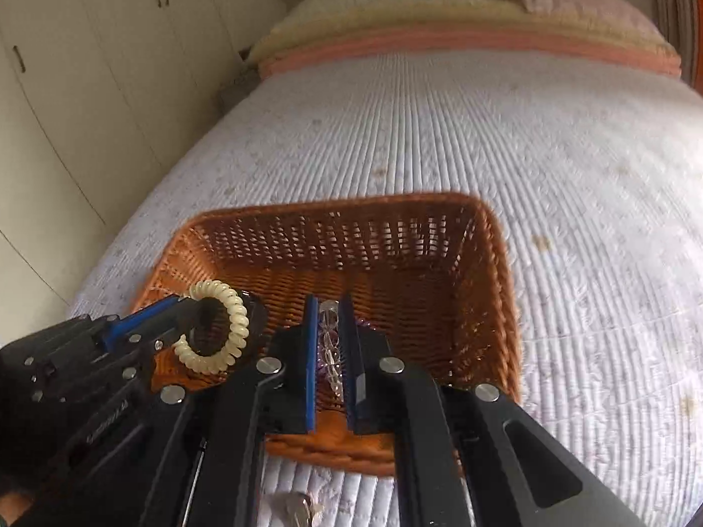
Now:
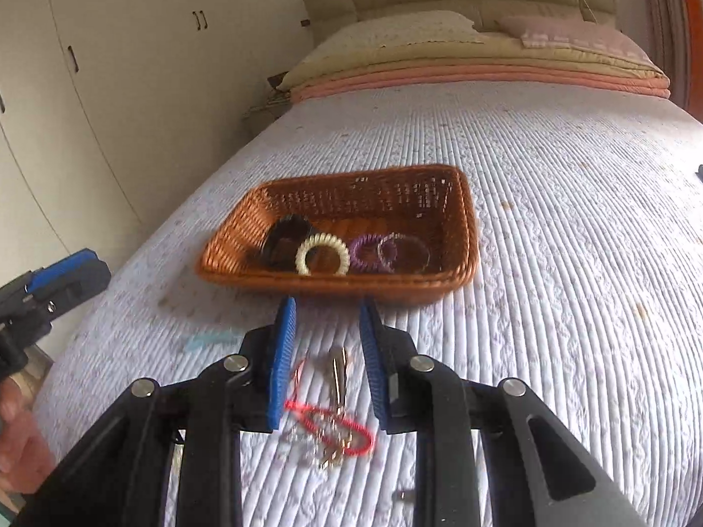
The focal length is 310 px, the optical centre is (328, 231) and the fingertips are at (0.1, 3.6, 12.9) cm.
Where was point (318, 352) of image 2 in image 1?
[275, 490]
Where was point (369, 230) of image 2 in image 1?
[345, 296]
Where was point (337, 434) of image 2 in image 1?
out of view
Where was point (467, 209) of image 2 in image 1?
[500, 274]
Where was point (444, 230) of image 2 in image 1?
[459, 302]
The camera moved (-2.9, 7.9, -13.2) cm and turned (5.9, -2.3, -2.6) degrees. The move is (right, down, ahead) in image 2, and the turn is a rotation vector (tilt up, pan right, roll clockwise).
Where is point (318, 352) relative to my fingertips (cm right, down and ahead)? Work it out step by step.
In image 1: (275, 490)
Lens distortion: too large to triangulate
Estimated depth ≈ 26.8 cm
Right of the camera ≈ -0.9 cm
Down from the camera ≈ 11.0 cm
Offset = (right, down, depth) - fingertips = (-0.9, 11.0, 26.8) - (0.1, 3.6, 12.9) = (-1.0, 7.4, 13.9) cm
Would closing now pinch that exact spot? no
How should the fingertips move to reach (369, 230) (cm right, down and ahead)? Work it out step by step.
In image 1: (345, 296)
Lens distortion: small
With the camera's turn undone = (345, 296) rotated by (-5.9, 2.3, 2.6) degrees = (354, 331)
Disparity in y = 331 - 230 = 101 px
Pixels from centre = 331 - 231 = 100 px
Depth = (focal length * move down - pixels from centre * move ahead) / disparity = (310 * 7.9 - 100 * (-13.2)) / 101 = (2449 - (-1320)) / 101 = 3769 / 101 = 37.3 cm
Right of the camera = (x - centre x) * depth / focal length = (369 - 328) * 37.3 / 310 = 4.9 cm
Down from the camera = (y - centre y) * depth / focal length = (230 - 231) * 37.3 / 310 = -0.1 cm
Offset = (right, down, depth) - fingertips = (4.9, -0.1, 37.3) - (0.1, 3.6, 12.9) = (4.8, -3.7, 24.4) cm
Would closing now pinch that exact spot? no
